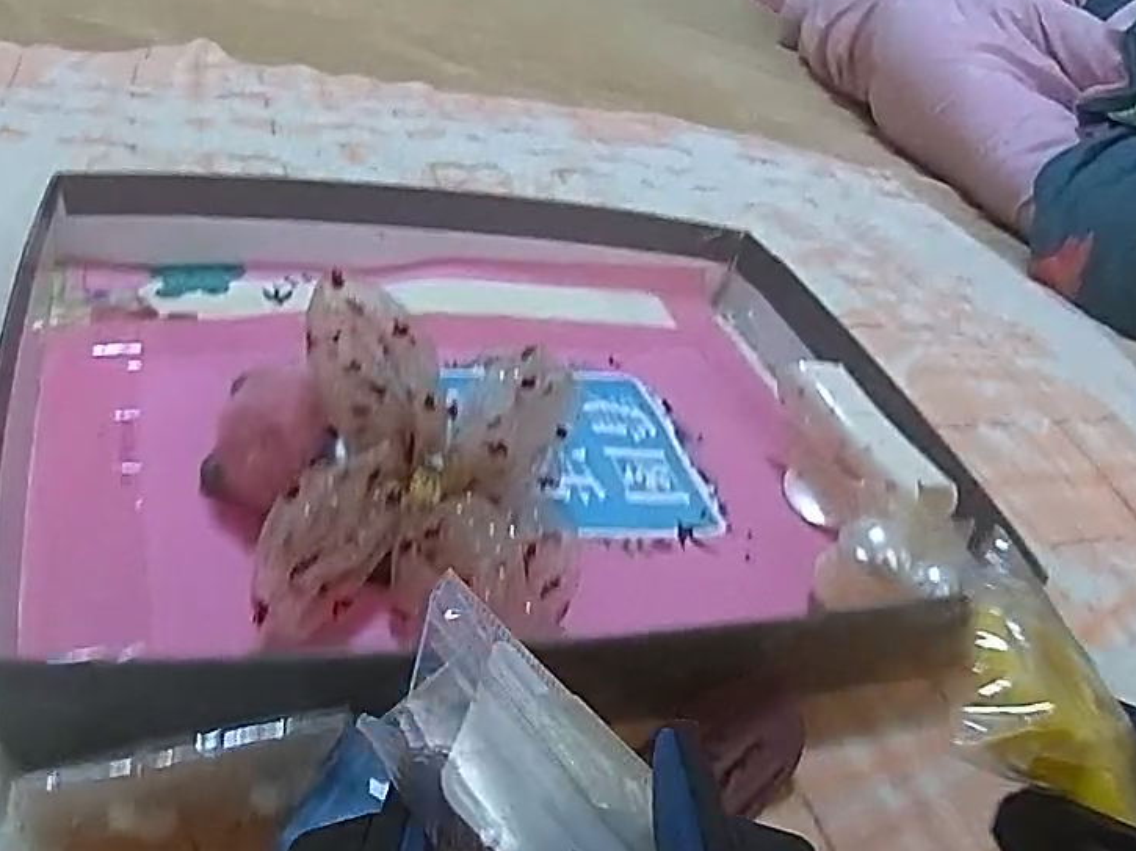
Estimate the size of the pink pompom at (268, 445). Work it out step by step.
True span ≈ 4.1 cm
Opposite edges: (246, 510), (297, 366)
Apparent span = √((297 - 246)² + (510 - 366)²) = 153 px
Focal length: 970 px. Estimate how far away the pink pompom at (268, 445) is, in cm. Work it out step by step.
Distance = focal length × true span / apparent span = 970 × 4.1 / 153 = 26.0 cm
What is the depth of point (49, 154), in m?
0.39
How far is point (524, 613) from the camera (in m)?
0.23
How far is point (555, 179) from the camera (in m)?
0.50
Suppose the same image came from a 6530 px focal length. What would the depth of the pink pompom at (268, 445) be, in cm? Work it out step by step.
Distance = focal length × true span / apparent span = 6530 × 4.1 / 153 = 175.0 cm
